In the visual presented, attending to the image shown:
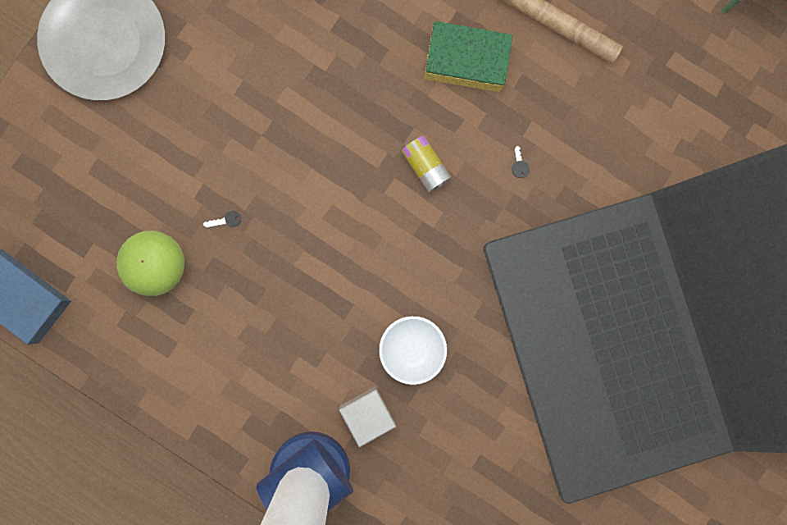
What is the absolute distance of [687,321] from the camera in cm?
99.2

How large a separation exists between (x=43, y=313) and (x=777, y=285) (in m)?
0.824

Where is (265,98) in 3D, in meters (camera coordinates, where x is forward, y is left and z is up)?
(1.005, 0.158, 0.202)

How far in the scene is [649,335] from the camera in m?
0.989

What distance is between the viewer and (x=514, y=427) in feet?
3.244

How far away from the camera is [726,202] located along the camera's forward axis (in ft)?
2.980

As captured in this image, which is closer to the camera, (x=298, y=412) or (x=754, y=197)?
(x=754, y=197)

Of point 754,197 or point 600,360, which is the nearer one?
point 754,197

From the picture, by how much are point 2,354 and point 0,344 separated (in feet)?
0.078

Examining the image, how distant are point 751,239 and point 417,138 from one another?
1.288 ft

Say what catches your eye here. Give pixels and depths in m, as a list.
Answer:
- key [520, 166]: 1.007 m
- sponge [468, 57]: 0.982 m

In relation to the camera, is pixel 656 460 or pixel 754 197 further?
pixel 656 460

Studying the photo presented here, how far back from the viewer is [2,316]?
3.093 ft

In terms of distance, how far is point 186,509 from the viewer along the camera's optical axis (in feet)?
5.832

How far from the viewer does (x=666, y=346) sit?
0.990 metres

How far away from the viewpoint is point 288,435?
3.211 ft

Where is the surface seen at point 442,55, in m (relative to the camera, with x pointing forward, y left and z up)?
(0.981, -0.059, 0.249)

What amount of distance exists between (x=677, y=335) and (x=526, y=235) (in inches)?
8.67
